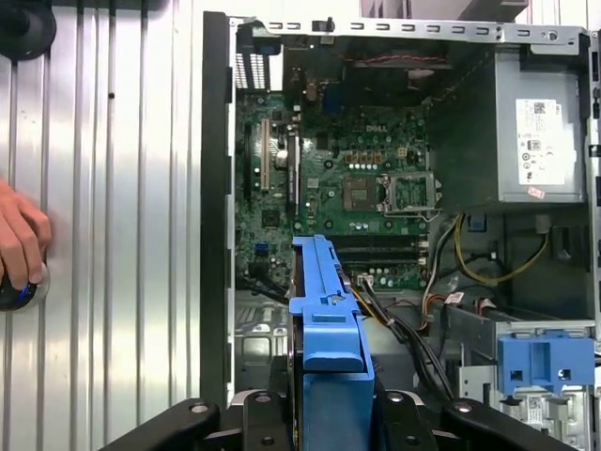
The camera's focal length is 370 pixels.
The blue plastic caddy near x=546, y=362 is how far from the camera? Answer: 31.4 centimeters
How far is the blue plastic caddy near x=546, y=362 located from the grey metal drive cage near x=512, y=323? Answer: 4.3 centimeters
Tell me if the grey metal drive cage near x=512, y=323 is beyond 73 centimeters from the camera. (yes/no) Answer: no
